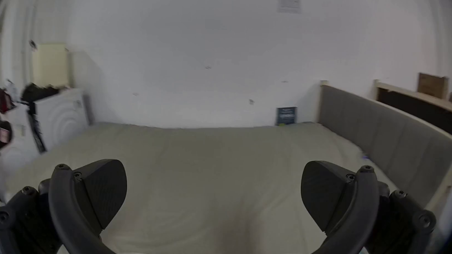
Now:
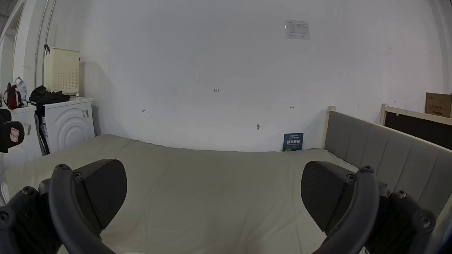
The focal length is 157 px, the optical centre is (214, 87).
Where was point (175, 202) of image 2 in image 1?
[174, 184]
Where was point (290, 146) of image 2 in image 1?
[284, 120]
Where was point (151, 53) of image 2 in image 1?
[138, 35]
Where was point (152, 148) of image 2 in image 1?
[147, 131]
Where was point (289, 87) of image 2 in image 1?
[281, 62]
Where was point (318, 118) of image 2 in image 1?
[310, 91]
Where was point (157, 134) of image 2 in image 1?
[151, 116]
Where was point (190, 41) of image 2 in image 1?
[177, 19]
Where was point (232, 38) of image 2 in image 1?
[221, 13]
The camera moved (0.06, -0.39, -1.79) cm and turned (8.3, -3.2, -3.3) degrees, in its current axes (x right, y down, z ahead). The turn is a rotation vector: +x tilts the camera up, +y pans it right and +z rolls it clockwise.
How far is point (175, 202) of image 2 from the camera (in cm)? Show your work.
Match in image 1: (174, 184)
Lens distortion: too large to triangulate
Depth by eye ≈ 54.6 cm
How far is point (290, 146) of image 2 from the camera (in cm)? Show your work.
Match in image 1: (284, 120)
Lens distortion: too large to triangulate
Depth by eye ≈ 114.5 cm
